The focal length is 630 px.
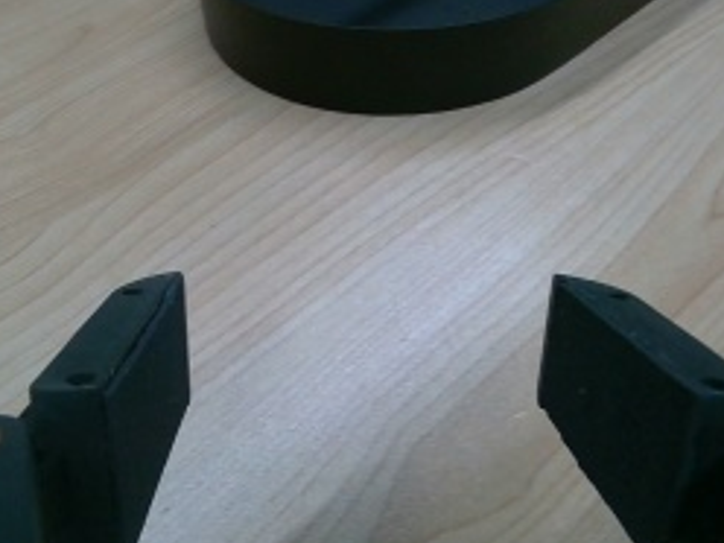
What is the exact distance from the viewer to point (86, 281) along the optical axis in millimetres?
166

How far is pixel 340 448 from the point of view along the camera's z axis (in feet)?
0.45

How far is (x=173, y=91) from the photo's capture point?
21.9cm

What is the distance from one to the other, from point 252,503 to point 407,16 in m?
0.18

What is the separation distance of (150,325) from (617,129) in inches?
6.55

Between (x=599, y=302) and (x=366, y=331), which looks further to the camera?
(x=366, y=331)

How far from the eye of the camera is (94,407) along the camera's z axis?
66mm

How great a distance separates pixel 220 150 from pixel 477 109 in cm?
8.4

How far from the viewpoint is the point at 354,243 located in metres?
0.17

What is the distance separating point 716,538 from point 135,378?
0.07m

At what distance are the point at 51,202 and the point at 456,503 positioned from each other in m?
0.14

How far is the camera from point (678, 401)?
73mm

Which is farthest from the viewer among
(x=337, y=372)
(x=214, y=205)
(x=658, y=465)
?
(x=214, y=205)

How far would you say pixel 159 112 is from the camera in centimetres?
21.2

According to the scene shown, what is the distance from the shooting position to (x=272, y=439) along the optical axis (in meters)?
0.14

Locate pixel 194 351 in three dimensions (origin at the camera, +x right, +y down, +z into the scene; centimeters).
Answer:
(-4.1, 2.0, 15.2)

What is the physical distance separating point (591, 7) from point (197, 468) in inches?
7.28

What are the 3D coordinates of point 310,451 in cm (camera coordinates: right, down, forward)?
(-1.1, 3.9, 13.6)

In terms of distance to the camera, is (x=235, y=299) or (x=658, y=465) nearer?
(x=658, y=465)

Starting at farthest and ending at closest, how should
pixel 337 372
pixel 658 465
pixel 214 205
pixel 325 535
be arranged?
pixel 214 205, pixel 337 372, pixel 325 535, pixel 658 465

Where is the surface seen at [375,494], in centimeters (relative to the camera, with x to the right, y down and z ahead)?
(0.2, 4.6, 13.0)

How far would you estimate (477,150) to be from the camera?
0.645 ft

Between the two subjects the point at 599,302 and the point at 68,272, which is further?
the point at 68,272
